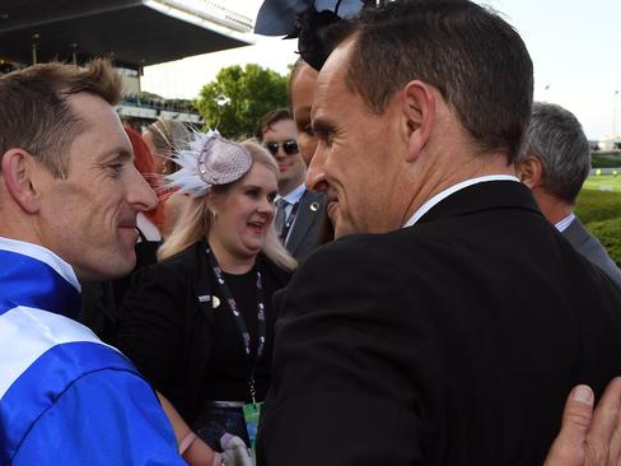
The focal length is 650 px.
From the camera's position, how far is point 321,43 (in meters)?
2.28

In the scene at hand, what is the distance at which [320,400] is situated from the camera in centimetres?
96

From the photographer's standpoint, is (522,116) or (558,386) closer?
(558,386)

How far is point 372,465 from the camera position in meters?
0.92

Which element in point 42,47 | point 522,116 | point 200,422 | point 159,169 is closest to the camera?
point 522,116

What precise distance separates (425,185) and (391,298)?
0.34 metres

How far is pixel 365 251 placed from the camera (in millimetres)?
1087

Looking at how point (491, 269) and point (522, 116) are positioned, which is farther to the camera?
point (522, 116)

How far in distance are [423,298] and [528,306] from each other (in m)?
0.21

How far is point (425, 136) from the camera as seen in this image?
49.9 inches

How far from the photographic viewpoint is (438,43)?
1.28 m

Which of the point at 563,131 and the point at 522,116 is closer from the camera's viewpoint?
the point at 522,116

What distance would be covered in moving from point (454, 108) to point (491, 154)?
120 mm

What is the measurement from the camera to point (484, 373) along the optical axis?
3.45 ft

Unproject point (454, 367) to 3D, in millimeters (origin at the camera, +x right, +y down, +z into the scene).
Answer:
(227, 211, 1032)

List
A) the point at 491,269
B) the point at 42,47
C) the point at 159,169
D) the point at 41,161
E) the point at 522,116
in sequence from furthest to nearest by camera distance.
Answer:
the point at 42,47
the point at 159,169
the point at 41,161
the point at 522,116
the point at 491,269

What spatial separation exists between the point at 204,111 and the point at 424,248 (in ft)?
199

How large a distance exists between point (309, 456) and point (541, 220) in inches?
26.4

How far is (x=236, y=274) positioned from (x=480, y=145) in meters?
2.25

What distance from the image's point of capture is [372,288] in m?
1.04

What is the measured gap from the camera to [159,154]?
16.2ft

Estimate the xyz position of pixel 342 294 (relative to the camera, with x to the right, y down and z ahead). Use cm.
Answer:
(5, 10, 105)

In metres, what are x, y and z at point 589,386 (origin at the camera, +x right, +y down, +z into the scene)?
(0.50, 0.28, 1.20)
